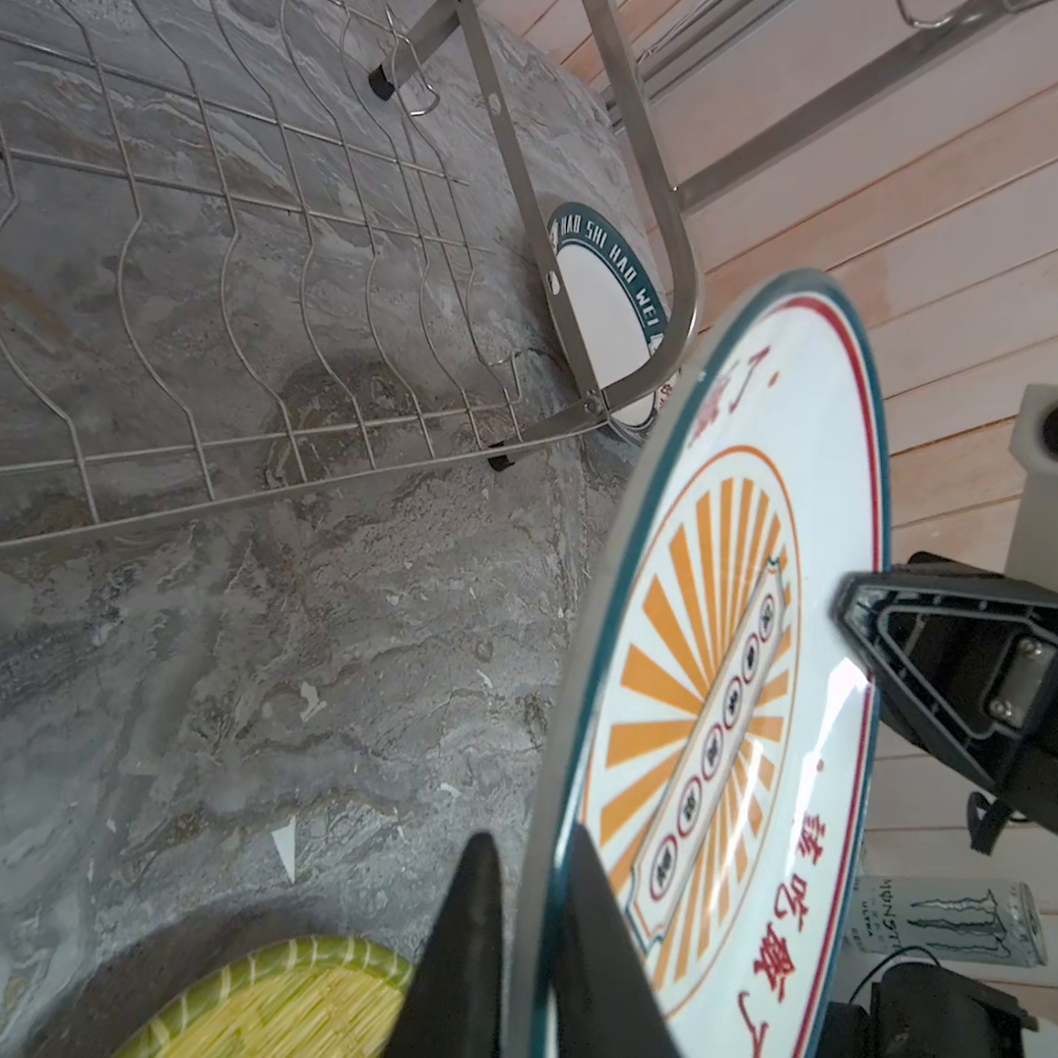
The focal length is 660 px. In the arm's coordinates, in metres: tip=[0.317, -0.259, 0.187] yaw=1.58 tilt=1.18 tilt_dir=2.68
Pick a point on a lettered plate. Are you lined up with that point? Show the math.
Lettered plate: pixel (707, 765)
Spot straight below the gripper: (79, 881)
Offset right in the image ≈ 0.070 m
Offset up in the image ≈ 0.019 m
Image right, in the arm's axes = (cos(yaw), sin(yaw)) = (cos(1.58), sin(1.58)) = (-0.009, 1.000)
Image up, in the arm's axes = (-sin(yaw), cos(yaw)) = (-1.000, -0.009)
Move = offset right · image right + offset up · image up = 0.070 · (-0.009, 1.000) + 0.019 · (-1.000, -0.009) = (-0.020, 0.070) m
Target = tip + move = (0.317, -0.259) + (-0.020, 0.070) = (0.297, -0.189) m
Distance to move = √((-0.020)² + 0.070²) = 0.073 m
Lined up (within 0.02 m)? 0.073 ≥ 0.02, so no
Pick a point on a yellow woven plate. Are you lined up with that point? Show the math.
Yellow woven plate: pixel (306, 998)
Spot straight below the gripper: (79, 881)
Offset right in the image ≈ 0.073 m
Offset up in the image ≈ -0.033 m
Image right, in the arm's axes = (cos(yaw), sin(yaw)) = (cos(1.58), sin(1.58)) = (-0.009, 1.000)
Image up, in the arm's axes = (-sin(yaw), cos(yaw)) = (-1.000, -0.009)
Move = offset right · image right + offset up · image up = 0.073 · (-0.009, 1.000) + (-0.033) · (-1.000, -0.009) = (0.032, 0.073) m
Target = tip + move = (0.317, -0.259) + (0.032, 0.073) = (0.349, -0.186) m
Distance to move = √(0.032² + 0.073²) = 0.080 m
Lined up (within 0.02 m)? 0.080 ≥ 0.02, so no
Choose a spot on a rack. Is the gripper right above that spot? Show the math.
Rack: pixel (18, 88)
Spot straight below the gripper: (79, 881)
Offset right in the image ≈ -0.093 m
Offset up in the image ≈ 0.240 m
Image right, in the arm's axes = (cos(yaw), sin(yaw)) = (cos(1.58), sin(1.58)) = (-0.009, 1.000)
Image up, in the arm's axes = (-sin(yaw), cos(yaw)) = (-1.000, -0.009)
Move = offset right · image right + offset up · image up = -0.093 · (-0.009, 1.000) + 0.240 · (-1.000, -0.009) = (-0.239, -0.095) m
Target = tip + move = (0.317, -0.259) + (-0.239, -0.095) = (0.078, -0.354) m
Distance to move = √((-0.239)² + (-0.095)²) = 0.257 m
Lined up (within 0.02 m)? 0.257 ≥ 0.02, so no
